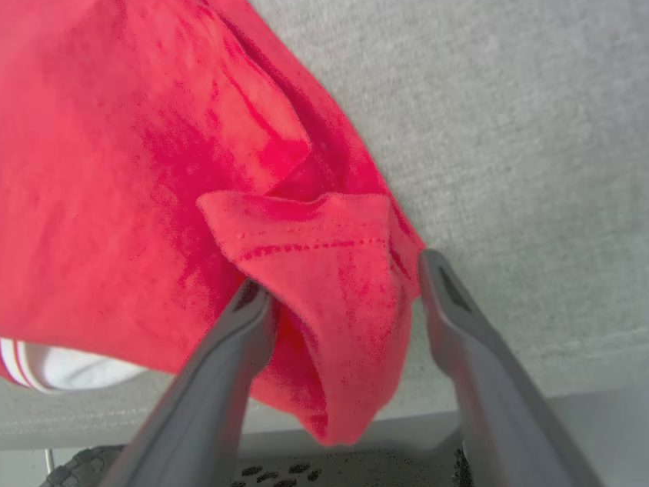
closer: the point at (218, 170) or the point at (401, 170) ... The point at (401, 170)
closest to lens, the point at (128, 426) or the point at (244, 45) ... The point at (244, 45)
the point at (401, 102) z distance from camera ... 4.4 in
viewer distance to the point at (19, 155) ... 6.5 in
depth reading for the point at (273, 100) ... 4.9 in
